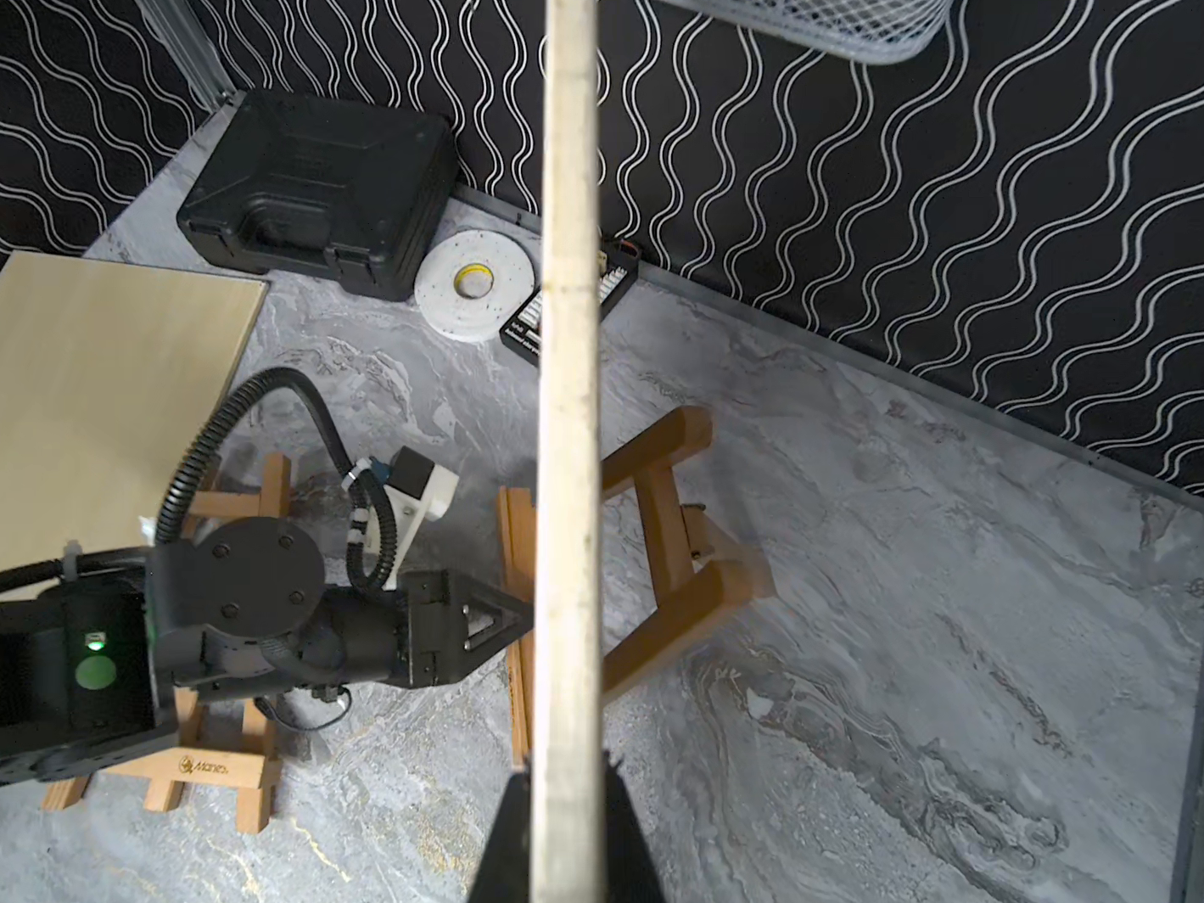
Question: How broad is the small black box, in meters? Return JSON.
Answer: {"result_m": 0.233}

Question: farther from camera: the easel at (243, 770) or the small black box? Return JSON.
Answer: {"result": "small black box"}

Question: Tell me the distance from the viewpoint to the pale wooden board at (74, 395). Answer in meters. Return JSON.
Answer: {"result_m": 0.553}

